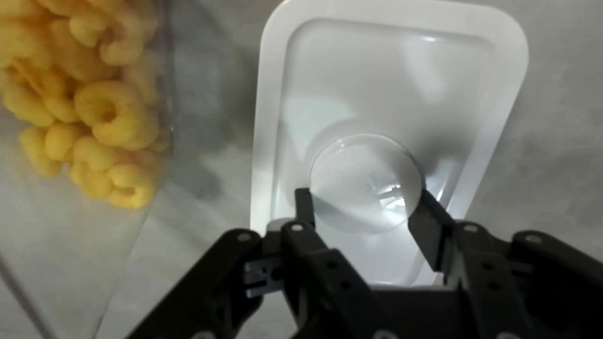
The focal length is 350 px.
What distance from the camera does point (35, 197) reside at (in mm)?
294

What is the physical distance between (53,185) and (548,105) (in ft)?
1.229

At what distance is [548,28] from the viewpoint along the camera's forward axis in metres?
0.195

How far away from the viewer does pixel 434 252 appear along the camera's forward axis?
0.140m

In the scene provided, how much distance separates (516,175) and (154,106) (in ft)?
0.869

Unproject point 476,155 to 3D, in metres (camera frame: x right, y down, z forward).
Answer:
(0.076, -0.007, 0.152)

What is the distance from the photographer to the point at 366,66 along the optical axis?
136 mm

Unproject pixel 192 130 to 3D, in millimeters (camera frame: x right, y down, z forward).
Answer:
(-78, -29, 246)

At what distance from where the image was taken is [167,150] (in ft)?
0.814

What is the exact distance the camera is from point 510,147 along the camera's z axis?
0.821 ft

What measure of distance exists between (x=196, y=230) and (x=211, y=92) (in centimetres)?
14.7

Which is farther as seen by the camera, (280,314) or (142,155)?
(280,314)

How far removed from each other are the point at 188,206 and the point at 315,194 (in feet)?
0.580

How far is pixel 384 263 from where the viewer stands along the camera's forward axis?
186mm

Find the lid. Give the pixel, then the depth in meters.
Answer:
(381,103), 0.143 meters

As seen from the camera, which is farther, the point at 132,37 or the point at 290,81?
the point at 132,37

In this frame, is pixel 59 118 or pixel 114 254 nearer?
pixel 59 118

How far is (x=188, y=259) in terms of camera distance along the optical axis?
0.349 metres
